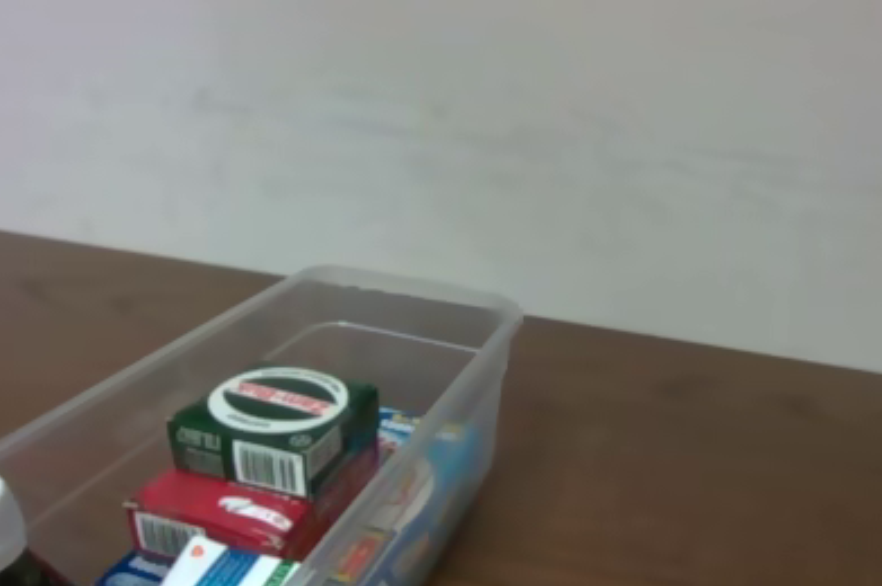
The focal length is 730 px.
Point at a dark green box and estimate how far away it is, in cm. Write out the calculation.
Pixel: (267, 436)
Endpoints: (188, 405), (364, 448)
Size in the image = √((364 - 188)² + (448 - 405)²) = 181 px
Physical size ≈ 7.0 cm
Depth = focal length × physical size / size in the image = 730 × 7.0 / 181 = 28.2 cm
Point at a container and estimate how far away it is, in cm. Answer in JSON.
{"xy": [402, 334], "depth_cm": 40.5}
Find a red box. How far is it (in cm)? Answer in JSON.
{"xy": [186, 505], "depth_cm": 27.5}
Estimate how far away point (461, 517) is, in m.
0.37
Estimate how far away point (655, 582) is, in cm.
35.6
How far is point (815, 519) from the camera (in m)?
0.41
